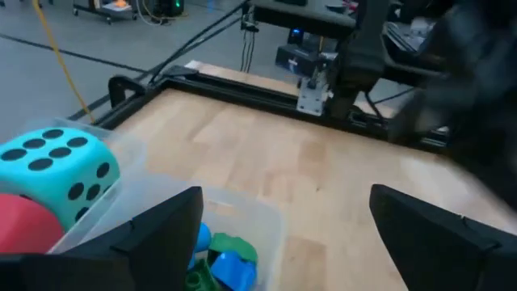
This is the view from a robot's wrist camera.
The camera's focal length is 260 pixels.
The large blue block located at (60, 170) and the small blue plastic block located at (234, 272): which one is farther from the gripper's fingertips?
large blue block
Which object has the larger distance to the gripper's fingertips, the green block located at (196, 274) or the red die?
red die
